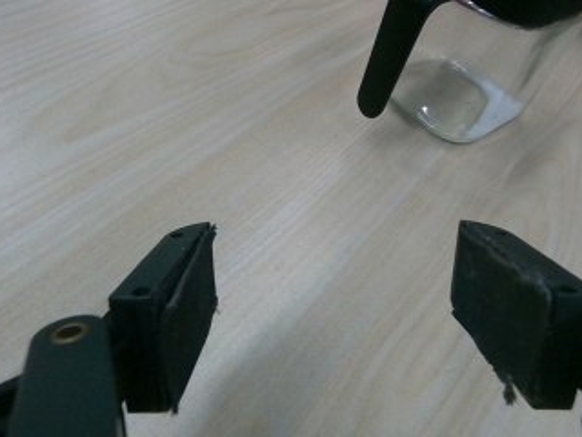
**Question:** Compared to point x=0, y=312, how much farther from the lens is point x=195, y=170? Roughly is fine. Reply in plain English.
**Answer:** 4 centimetres farther.

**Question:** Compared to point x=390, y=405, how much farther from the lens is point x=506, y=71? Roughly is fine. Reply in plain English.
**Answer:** 6 centimetres farther.

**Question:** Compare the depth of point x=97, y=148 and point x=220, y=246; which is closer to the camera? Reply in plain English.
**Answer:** That's point x=220, y=246.

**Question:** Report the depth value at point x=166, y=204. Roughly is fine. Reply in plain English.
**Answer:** 17 centimetres.

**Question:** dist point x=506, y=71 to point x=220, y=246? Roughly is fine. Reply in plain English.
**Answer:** Approximately 16 centimetres.

